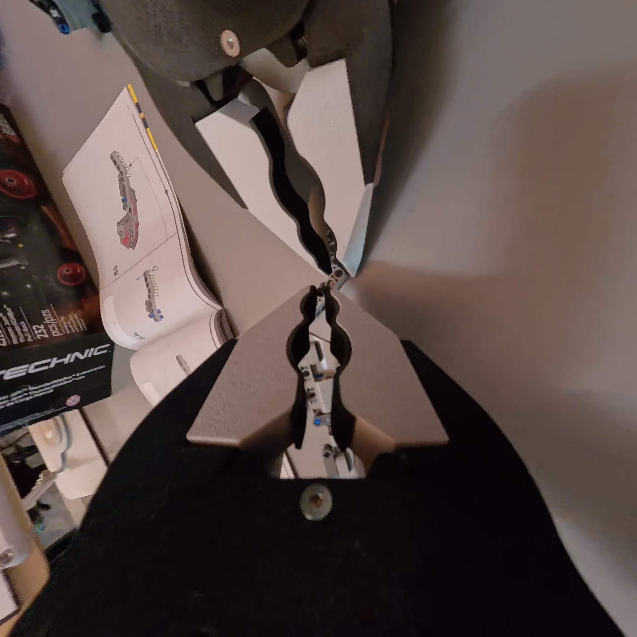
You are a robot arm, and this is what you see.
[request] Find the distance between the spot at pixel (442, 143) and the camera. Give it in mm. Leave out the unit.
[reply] 141
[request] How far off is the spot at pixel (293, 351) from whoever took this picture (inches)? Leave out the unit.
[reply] 3.8
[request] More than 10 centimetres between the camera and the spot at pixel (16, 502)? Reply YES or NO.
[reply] YES
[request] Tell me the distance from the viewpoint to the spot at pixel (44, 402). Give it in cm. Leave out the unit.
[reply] 25.2
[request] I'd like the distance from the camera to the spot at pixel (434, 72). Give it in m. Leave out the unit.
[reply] 0.136
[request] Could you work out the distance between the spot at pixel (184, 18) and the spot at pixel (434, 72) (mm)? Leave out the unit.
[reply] 119
